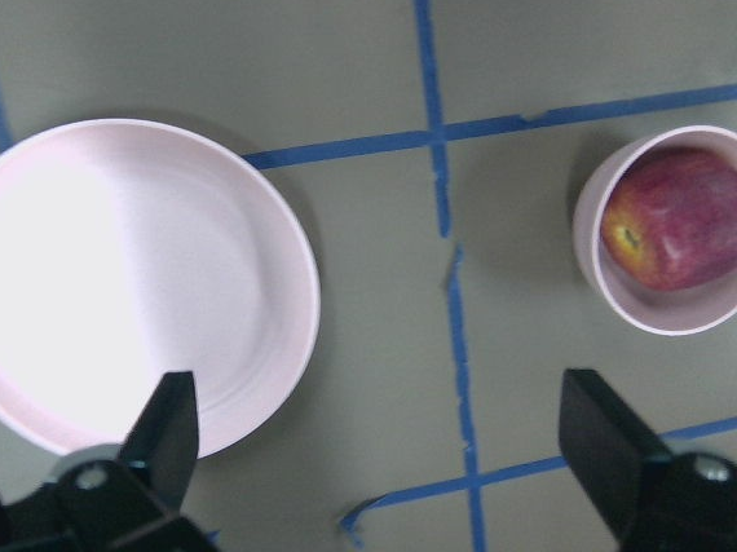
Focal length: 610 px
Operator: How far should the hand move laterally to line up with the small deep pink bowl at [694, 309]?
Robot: My estimate is 7.8 inches right.
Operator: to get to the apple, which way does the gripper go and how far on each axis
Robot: Approximately 6.5 inches right, 0.6 inches up and 7.0 inches forward.
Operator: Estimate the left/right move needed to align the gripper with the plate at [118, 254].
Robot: Close to 5.3 inches left.
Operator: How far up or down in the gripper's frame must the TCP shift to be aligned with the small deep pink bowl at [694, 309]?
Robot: In the gripper frame, the vertical correction needed to align with the small deep pink bowl at [694, 309] is 1.7 inches down.
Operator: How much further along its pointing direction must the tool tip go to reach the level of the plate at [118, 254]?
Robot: Estimated 7.0 inches.
